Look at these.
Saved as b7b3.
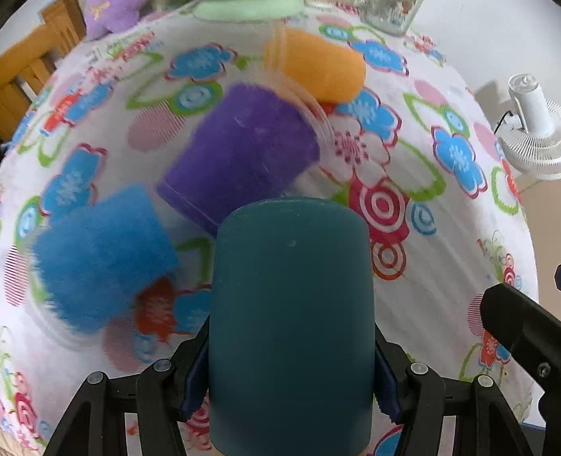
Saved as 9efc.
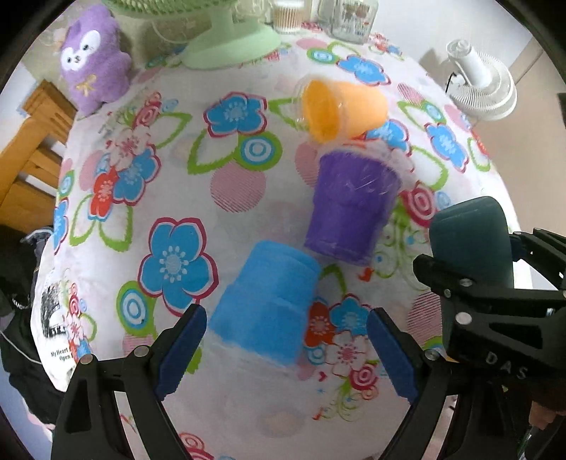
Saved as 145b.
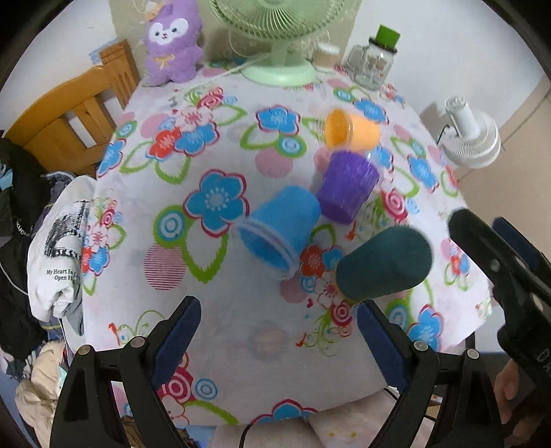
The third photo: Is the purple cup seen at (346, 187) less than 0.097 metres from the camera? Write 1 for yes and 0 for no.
0
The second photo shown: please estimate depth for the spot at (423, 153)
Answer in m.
0.213 metres from the camera.
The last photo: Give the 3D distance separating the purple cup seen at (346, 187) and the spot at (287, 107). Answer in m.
0.223 metres or so.
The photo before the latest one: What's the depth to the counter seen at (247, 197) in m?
Depth: 0.196 metres.
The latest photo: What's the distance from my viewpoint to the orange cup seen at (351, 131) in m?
It's roughly 0.247 metres from the lens.
